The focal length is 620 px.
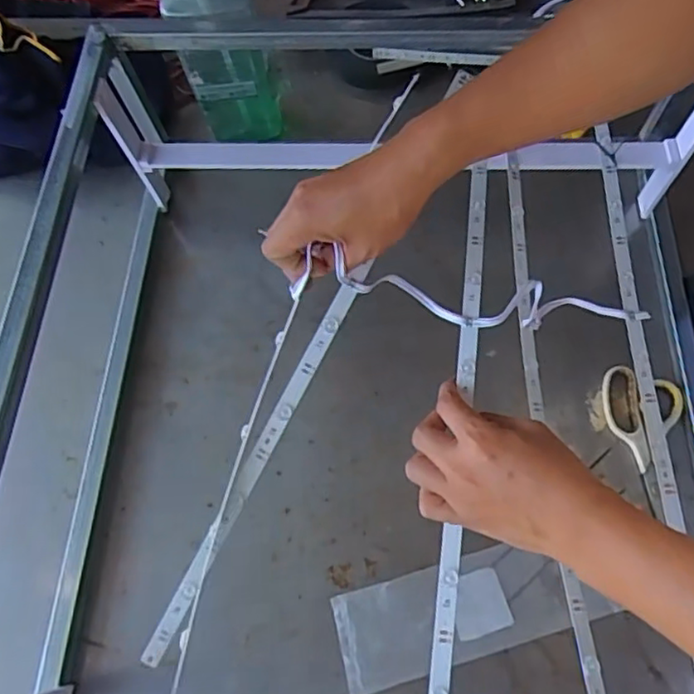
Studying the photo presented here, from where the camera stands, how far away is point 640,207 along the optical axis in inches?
27.67

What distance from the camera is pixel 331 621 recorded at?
0.59 metres

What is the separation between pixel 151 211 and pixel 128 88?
142mm

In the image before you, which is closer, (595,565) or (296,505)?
(595,565)

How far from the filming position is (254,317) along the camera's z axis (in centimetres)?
68.0

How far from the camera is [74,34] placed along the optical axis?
76.0cm

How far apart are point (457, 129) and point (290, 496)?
1.270 ft

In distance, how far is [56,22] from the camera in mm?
766

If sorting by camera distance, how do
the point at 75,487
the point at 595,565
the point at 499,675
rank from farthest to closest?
1. the point at 75,487
2. the point at 499,675
3. the point at 595,565

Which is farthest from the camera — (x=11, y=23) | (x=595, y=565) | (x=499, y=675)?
(x=11, y=23)

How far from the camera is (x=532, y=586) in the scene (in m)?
0.59

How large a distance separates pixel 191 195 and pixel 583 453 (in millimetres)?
523

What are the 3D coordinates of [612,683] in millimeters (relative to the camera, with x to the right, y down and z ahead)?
(229, 286, 563)

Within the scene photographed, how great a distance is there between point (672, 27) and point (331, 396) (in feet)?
1.44

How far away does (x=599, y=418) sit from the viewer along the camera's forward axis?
0.63m

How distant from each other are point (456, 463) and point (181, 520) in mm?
305

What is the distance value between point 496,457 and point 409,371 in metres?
0.23

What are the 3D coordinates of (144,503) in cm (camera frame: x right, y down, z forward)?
(-19.5, 14.9, 63.9)

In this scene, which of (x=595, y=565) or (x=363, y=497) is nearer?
(x=595, y=565)

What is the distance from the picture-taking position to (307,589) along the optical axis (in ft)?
1.97

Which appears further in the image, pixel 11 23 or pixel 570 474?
pixel 11 23

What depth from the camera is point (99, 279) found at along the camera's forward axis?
72.8 cm

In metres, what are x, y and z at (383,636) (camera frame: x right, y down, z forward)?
(0.033, 0.249, 0.578)
